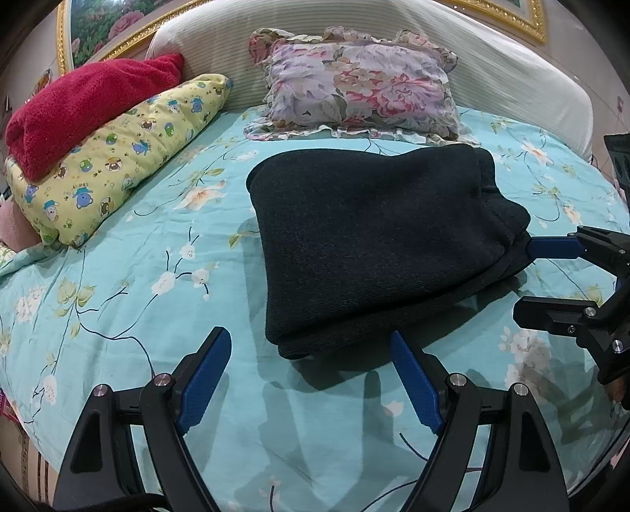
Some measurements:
[request] How far back from the lens is the surface at x=118, y=319 in inches?
[reply] 6.3 inches
[request] distance from camera to the surface at x=362, y=99 in inches?
[reply] 13.8 inches
[request] How far from the camera would you say the surface at x=231, y=180 is in inches?
[reply] 11.9 inches
